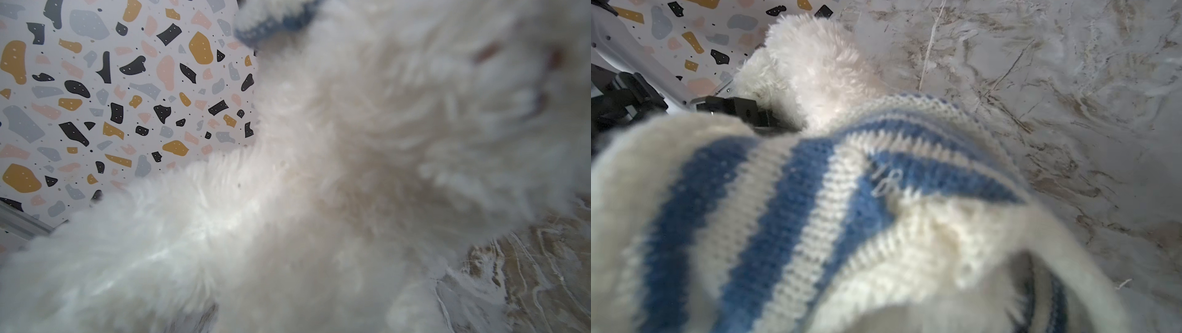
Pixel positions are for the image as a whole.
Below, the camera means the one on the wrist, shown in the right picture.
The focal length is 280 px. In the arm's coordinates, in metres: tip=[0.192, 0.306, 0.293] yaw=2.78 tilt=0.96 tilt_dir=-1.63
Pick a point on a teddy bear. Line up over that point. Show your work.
Teddy bear: at (819, 65)
Spot straight below the gripper: (968, 303)
Error right in the image ≈ -0.038 m
Error up in the image ≈ 0.123 m
Image right, in the arm's axes = (cos(yaw), sin(yaw)) = (cos(2.78), sin(2.78)) = (-0.935, 0.354)
Image up, in the arm's axes = (-sin(yaw), cos(yaw)) = (-0.354, -0.935)
Move = error right × image right + error up × image up = -0.038 × (-0.935, 0.354) + 0.123 × (-0.354, -0.935) = (-0.008, -0.128) m
Target = tip + move = (0.192, 0.306) + (-0.008, -0.128) = (0.184, 0.178) m
Distance to move = √((-0.008)² + (-0.128)²) = 0.128 m
Lined up before the move (within 0.02 m)? 0.128 ≥ 0.02, so no
